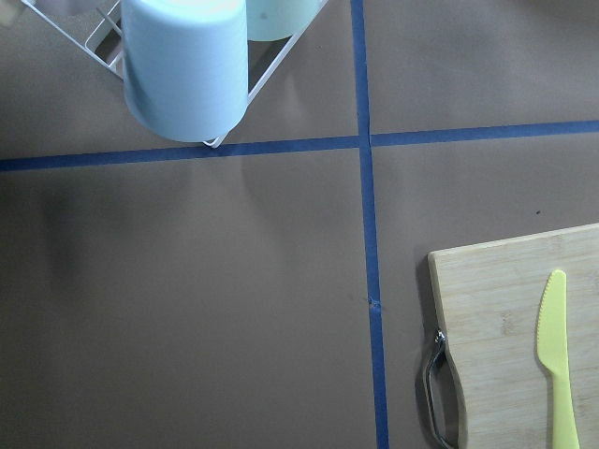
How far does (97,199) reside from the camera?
0.360 metres

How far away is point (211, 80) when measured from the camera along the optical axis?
0.750ft

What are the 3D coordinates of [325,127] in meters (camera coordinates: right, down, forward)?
(0.021, -0.081, 0.356)

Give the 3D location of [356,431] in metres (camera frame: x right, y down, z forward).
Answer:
(0.046, 0.168, 0.357)

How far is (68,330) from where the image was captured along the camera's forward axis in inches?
14.21

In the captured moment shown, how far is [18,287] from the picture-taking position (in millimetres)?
361

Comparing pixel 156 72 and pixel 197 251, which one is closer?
pixel 156 72

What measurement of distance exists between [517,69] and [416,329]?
22.7 centimetres

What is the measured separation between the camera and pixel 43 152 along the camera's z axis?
360 mm

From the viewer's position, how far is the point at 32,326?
1.186 ft

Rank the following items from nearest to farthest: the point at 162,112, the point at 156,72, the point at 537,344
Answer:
the point at 156,72, the point at 162,112, the point at 537,344

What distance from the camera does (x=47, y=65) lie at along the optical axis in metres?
0.360

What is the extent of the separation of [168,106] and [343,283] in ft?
0.643

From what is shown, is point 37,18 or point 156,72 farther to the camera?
point 37,18

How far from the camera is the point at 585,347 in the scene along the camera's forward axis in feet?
1.114

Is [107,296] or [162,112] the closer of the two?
[162,112]

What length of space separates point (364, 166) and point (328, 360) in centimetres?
16.2

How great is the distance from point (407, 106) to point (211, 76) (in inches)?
7.34

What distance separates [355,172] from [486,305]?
0.147m

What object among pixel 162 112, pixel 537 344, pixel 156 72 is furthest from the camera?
pixel 537 344

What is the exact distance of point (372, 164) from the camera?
356mm

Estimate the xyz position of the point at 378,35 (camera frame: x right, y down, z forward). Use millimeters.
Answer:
(64, -157, 355)

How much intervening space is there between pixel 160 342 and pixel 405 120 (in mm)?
272
